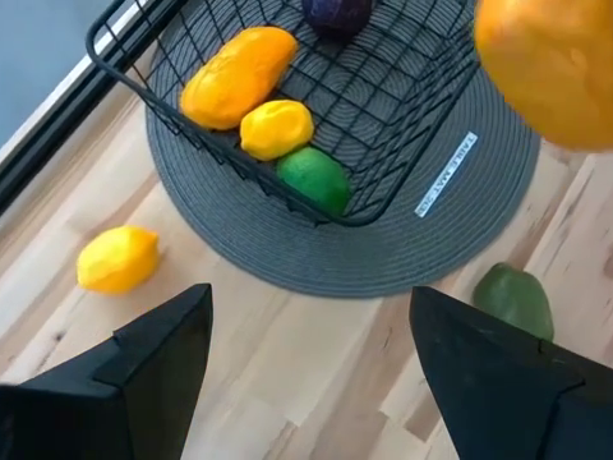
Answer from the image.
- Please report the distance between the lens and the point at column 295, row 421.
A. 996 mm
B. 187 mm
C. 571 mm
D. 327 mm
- D
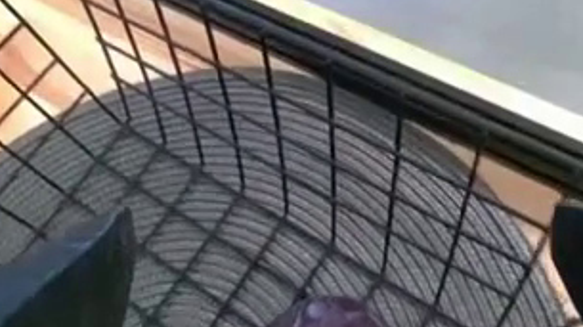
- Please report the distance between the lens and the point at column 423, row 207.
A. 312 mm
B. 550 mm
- A
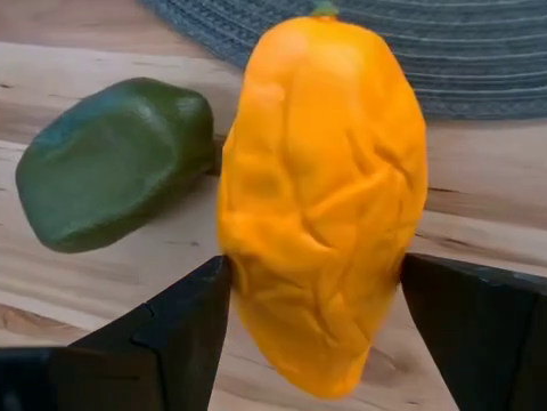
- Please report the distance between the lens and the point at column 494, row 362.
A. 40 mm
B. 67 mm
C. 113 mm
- B
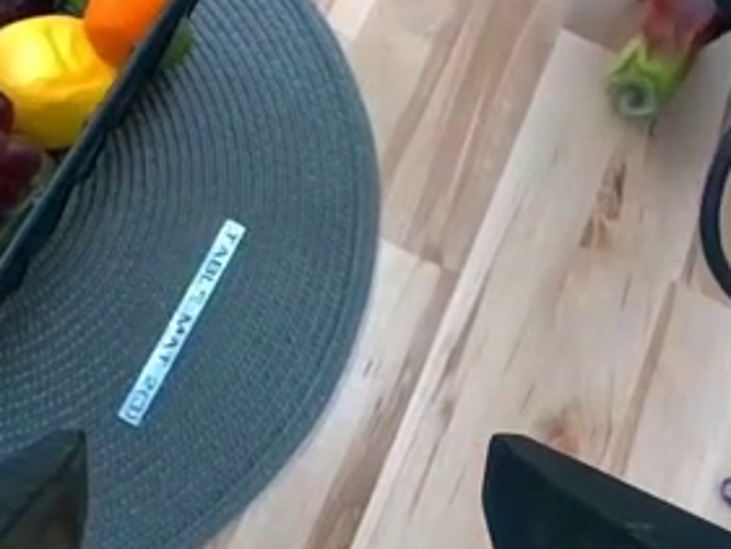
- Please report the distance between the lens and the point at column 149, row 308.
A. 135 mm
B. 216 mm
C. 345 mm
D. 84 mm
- C
